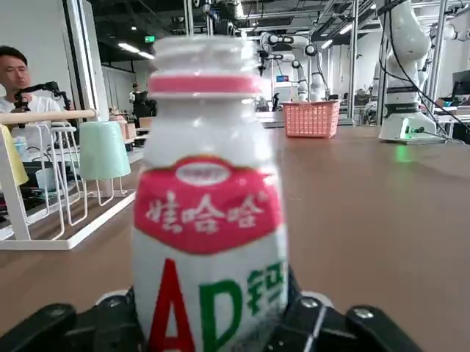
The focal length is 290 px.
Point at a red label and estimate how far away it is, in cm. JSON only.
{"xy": [204, 205], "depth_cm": 7.8}
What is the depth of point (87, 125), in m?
0.419
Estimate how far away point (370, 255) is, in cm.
32.9
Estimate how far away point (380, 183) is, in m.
0.595
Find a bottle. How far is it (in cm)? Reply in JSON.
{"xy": [209, 238], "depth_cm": 7.9}
